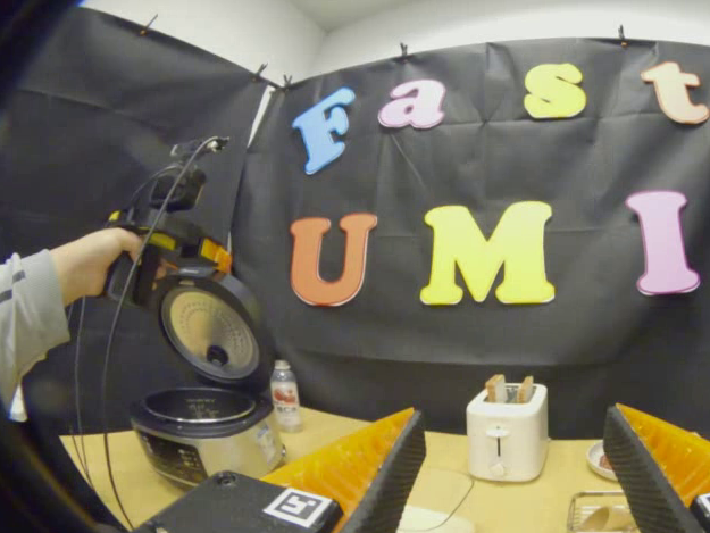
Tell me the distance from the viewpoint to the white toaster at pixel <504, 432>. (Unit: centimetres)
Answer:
approx. 49.1cm
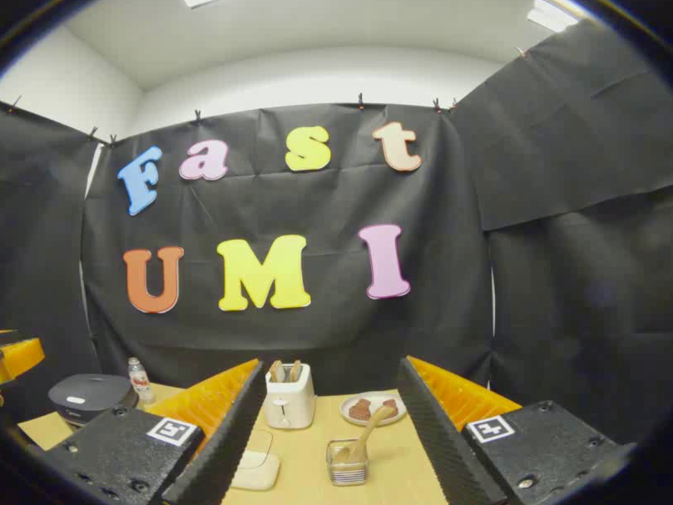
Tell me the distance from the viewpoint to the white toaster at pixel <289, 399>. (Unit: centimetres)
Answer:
approx. 59.1cm
